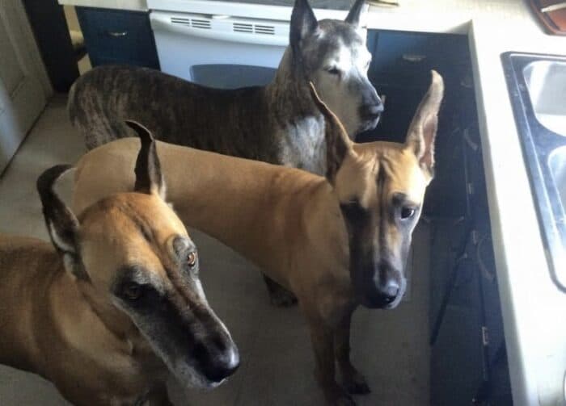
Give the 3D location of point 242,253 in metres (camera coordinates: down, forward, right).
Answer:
(0.16, 1.71, -0.13)

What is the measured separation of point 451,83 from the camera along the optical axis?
196 cm

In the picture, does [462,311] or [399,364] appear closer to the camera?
[462,311]

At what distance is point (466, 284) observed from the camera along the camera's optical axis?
4.73 ft

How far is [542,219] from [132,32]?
5.63 ft

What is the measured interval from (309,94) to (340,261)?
695mm

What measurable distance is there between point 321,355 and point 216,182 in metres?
0.62

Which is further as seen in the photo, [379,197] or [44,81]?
[44,81]

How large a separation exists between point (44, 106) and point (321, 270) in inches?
86.7

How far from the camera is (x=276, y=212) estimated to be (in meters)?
1.56

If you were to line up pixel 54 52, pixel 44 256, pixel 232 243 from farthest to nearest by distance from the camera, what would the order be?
pixel 54 52, pixel 232 243, pixel 44 256

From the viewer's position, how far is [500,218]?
110 centimetres

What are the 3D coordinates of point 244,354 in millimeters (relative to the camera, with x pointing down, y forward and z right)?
(551, 1894, -139)

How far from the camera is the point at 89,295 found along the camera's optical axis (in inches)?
45.6

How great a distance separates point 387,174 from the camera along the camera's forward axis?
3.85ft

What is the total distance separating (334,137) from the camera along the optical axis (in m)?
1.26

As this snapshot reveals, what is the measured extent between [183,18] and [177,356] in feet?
4.40

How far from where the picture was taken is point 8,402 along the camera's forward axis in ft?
5.82

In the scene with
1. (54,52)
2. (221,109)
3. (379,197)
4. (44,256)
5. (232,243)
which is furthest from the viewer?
(54,52)

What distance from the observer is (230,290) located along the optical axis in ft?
6.91

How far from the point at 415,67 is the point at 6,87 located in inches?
78.6

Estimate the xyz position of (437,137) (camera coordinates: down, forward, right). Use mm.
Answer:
(-264, 2102, 623)

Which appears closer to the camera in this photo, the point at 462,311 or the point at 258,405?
the point at 462,311
